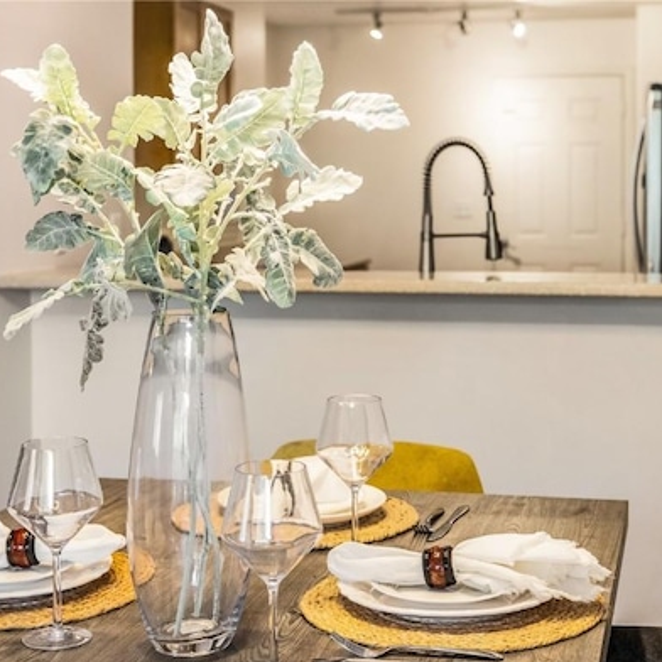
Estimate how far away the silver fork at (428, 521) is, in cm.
190.0
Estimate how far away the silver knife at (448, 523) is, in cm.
191.3
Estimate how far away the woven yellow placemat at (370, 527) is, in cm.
188.9
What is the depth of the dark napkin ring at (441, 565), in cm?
146.3
